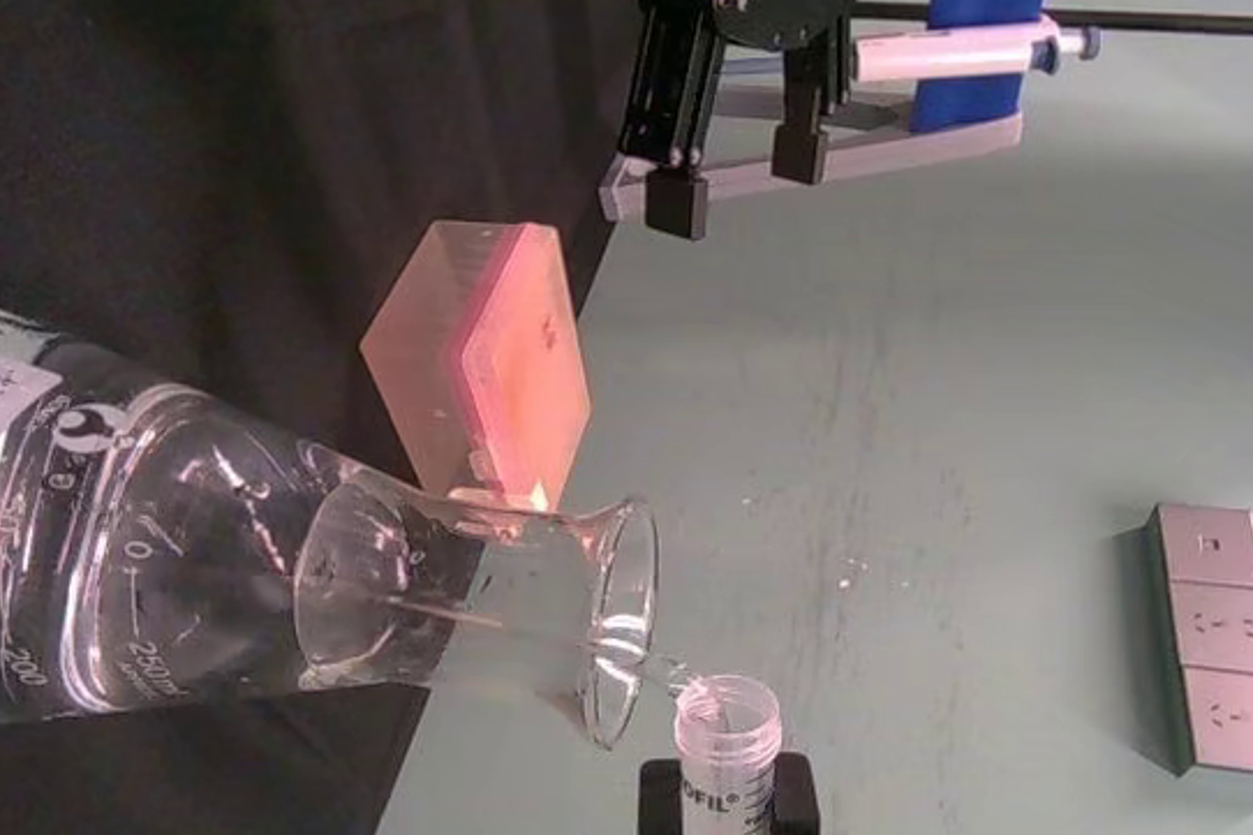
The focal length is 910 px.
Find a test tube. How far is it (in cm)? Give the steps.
Location: (729, 732)
Edges: (683, 822), (768, 822)
Size in pixels = 768 − 683 = 85 px
Physical size ≈ 1.4 cm
Depth = focal length × physical size / size in pixels = 910 × 1.4 / 85 = 15.0 cm
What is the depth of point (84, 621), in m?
0.150
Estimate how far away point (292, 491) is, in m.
0.159
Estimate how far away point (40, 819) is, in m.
0.229
